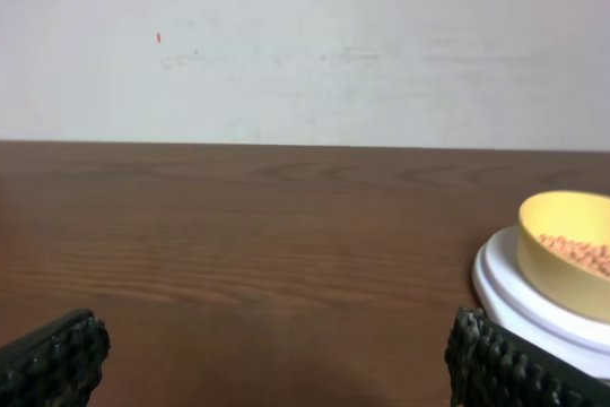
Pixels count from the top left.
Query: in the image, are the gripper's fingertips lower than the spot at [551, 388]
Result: No
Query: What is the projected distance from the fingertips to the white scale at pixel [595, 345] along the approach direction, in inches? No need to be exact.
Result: 4 in
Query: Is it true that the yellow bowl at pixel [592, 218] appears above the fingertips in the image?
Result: Yes
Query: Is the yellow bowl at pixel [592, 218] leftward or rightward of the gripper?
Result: Right
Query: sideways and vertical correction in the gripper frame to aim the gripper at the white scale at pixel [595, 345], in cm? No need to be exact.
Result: Right: 21 cm / down: 12 cm
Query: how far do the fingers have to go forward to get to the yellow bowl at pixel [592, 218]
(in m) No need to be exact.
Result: 0.20 m
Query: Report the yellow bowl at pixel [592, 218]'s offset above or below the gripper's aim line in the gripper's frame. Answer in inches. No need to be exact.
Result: Down: 3 in
